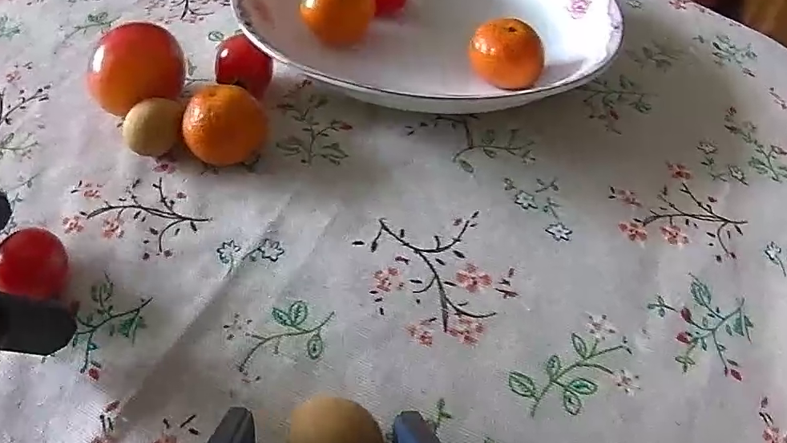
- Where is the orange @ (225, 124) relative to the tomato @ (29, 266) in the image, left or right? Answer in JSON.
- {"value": "right"}
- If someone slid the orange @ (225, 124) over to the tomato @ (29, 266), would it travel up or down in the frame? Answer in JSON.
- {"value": "down"}
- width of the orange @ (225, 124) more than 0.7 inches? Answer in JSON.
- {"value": true}
